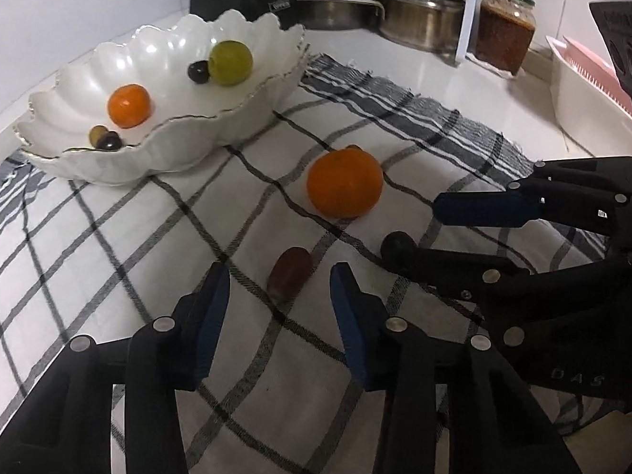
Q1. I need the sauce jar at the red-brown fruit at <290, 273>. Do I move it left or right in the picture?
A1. left

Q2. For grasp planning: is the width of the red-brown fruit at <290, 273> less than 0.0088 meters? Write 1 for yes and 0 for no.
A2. 0

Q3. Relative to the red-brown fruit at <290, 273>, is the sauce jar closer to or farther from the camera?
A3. farther

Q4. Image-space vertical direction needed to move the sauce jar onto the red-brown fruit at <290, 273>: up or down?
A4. down

